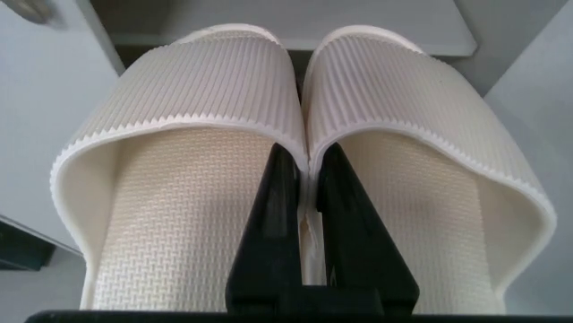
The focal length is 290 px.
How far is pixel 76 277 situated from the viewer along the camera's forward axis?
699 millimetres

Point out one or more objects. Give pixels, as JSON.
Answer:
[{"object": "cream slippers", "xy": [215, 99]}]
